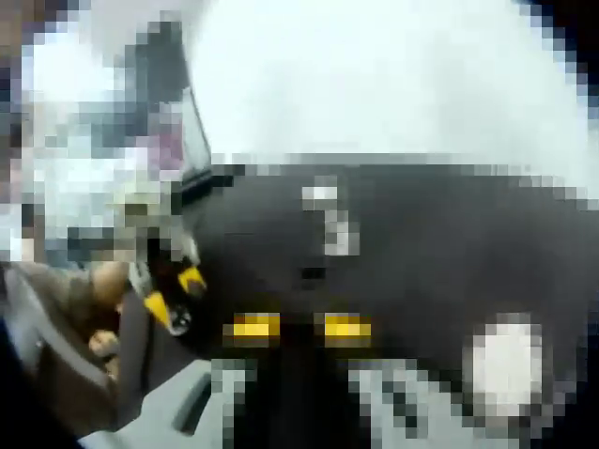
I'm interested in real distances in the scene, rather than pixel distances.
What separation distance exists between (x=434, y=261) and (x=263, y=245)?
202mm

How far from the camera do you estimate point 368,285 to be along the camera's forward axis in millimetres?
152

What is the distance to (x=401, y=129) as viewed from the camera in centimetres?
43.8

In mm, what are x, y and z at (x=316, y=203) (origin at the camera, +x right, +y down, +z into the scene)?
(30, -36, 337)

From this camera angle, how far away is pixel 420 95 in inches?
13.23

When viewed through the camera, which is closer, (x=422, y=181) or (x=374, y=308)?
(x=374, y=308)

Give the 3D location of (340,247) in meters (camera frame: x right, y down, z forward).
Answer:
(0.044, 0.025, 0.209)

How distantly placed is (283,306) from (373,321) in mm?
75

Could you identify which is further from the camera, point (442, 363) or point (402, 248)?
point (402, 248)

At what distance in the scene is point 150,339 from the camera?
142 millimetres

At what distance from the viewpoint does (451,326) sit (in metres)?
0.090

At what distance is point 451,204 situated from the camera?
0.213 meters

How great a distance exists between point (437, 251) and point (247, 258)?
0.706ft

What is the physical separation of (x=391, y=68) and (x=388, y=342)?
562 millimetres

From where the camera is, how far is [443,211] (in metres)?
0.204

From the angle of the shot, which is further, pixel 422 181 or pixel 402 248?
pixel 422 181

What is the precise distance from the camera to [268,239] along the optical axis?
268 mm

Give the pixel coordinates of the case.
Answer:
(506, 365)
